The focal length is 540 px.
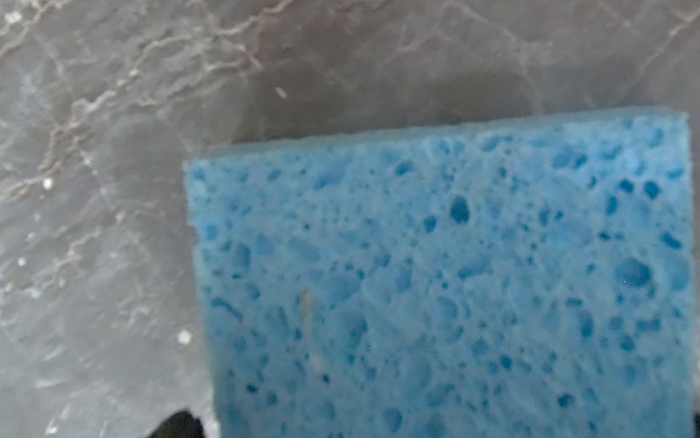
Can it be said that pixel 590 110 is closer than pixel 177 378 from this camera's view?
Yes

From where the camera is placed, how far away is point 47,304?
4.58 inches

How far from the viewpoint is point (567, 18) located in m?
0.081

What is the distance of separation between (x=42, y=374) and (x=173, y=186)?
0.045 metres

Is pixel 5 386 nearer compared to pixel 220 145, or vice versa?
pixel 220 145

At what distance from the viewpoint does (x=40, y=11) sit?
4.01 inches

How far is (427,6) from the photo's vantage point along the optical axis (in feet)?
0.283

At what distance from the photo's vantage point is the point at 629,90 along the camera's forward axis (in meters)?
0.082

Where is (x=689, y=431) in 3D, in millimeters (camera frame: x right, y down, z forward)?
(47, 28, 73)

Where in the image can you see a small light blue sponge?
(446, 283)

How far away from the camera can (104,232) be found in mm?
110

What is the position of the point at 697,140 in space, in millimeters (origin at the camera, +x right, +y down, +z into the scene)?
(58, -12, 82)

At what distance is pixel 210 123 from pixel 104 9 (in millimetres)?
26

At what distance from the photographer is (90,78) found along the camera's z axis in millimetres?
103

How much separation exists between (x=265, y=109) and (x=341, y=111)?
1.4 cm

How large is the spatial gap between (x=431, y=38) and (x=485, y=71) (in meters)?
0.011

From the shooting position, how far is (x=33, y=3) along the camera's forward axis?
0.334 ft

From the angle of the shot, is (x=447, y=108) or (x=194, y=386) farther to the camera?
(x=194, y=386)
